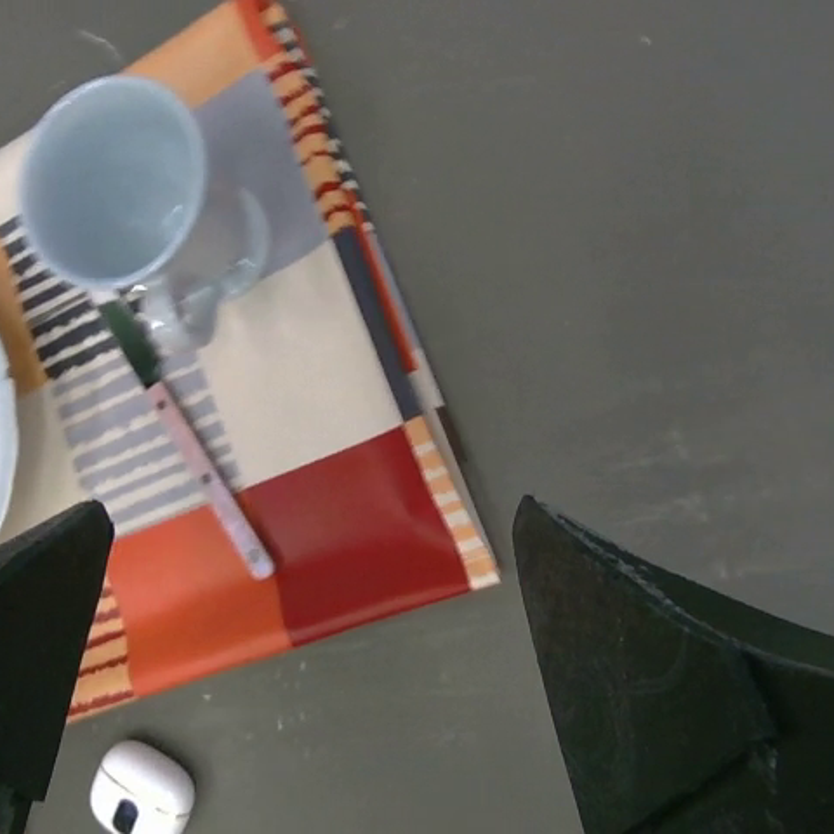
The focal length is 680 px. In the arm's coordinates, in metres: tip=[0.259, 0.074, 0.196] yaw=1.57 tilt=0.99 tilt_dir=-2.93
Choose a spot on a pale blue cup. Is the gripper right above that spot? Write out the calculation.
Pale blue cup: pixel (125, 207)
Spot straight below the gripper: (431, 497)
Error right in the picture ≈ -0.131 m
Error up in the picture ≈ 0.132 m
Picture right, in the arm's axes = (cos(yaw), sin(yaw)) = (cos(1.57), sin(1.57)) = (0.001, 1.000)
Picture up, in the arm's axes = (-sin(yaw), cos(yaw)) = (-1.000, 0.001)
Move = error right · picture right + error up · picture up = -0.131 · (0.001, 1.000) + 0.132 · (-1.000, 0.001) = (-0.132, -0.131) m
New position = tip + move = (0.259, 0.074) + (-0.132, -0.131) = (0.127, -0.057) m
Length of the move = √((-0.132)² + (-0.131)²) = 0.186 m
Lined up (within 0.02 m)? 0.186 ≥ 0.02, so no
